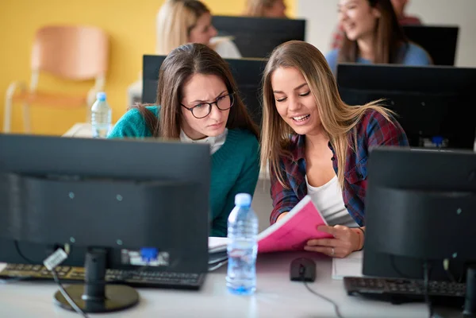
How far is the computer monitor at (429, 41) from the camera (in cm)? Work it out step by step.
Endpoints: (402, 30), (458, 30)
Actual span ~ 28.7 cm
Apparent span = 458 - 402 = 56 px
Focal length ~ 730 px
Depth = focal length * actual span / apparent span = 730 * 28.7 / 56 = 374.1 cm
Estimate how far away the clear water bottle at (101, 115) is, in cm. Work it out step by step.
Endpoints: (101, 91), (101, 138)
Actual span ~ 20.5 cm
Apparent span = 138 - 91 = 47 px
Depth = focal length * actual span / apparent span = 730 * 20.5 / 47 = 318.4 cm
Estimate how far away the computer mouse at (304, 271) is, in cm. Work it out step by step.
Endpoints: (289, 269), (316, 269)
Actual span ~ 6.3 cm
Apparent span = 316 - 289 = 27 px
Depth = focal length * actual span / apparent span = 730 * 6.3 / 27 = 170.3 cm
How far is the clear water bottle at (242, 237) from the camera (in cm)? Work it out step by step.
Endpoints: (243, 193), (241, 294)
Actual span ~ 23.7 cm
Apparent span = sqrt((243 - 241)**2 + (294 - 193)**2) = 101 px
Depth = focal length * actual span / apparent span = 730 * 23.7 / 101 = 171.3 cm
